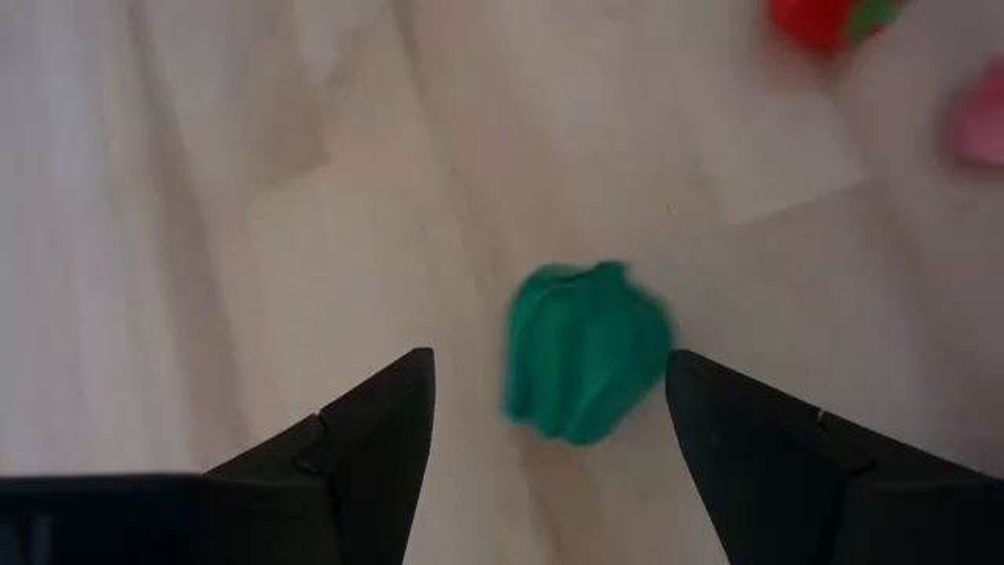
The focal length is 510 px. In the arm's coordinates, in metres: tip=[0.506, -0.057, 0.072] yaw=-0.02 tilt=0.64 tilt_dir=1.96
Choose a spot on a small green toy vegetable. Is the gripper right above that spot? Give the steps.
Small green toy vegetable: at (584, 349)
Spot straight below the gripper: (576, 382)
Error right in the image ≈ 0.003 m
Error up in the image ≈ 0.008 m
Image right, in the arm's axes = (cos(yaw), sin(yaw)) = (cos(-0.02), sin(-0.02)) = (1.000, -0.020)
Image up, in the arm's axes = (-sin(yaw), cos(yaw)) = (0.020, 1.000)
Move = error right * image right + error up * image up = 0.003 * (1.000, -0.020) + 0.008 * (0.020, 1.000) = (0.003, 0.008) m
Target = tip + move = (0.506, -0.057) + (0.003, 0.008) = (0.509, -0.049) m
Length of the move = sqrt(0.003^2 + 0.008^2) = 0.009 m
Lined up (within 0.02 m)? 0.009 < 0.02, so yes
